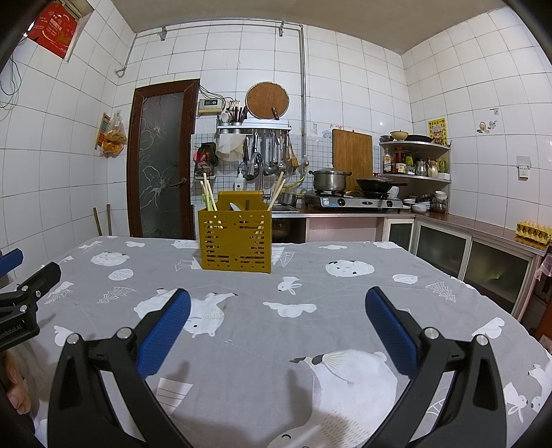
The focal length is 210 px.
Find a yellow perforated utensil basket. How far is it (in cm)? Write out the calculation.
Location: (234, 240)
Edges: (199, 232), (271, 232)
Apparent size = 271 − 199 = 72 px
Physical size ≈ 14.9 cm
Distance = focal length × physical size ÷ apparent size = 210 × 14.9 ÷ 72 = 43.5 cm
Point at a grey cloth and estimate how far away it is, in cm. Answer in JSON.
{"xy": [248, 397], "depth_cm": 14.4}
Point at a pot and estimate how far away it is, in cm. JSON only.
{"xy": [328, 179], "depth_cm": 140.9}
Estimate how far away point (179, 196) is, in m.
1.63
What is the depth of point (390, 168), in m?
1.79
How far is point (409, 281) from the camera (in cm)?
35.7
